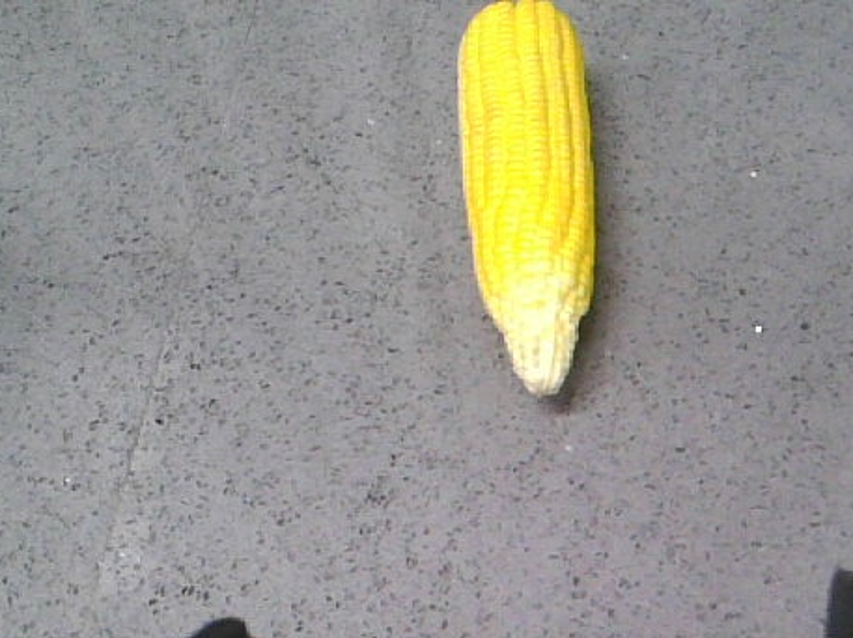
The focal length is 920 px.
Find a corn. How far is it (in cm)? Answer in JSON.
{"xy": [525, 107], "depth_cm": 33.9}
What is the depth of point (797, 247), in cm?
36.3
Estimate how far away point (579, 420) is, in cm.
32.2
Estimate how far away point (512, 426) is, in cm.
32.0
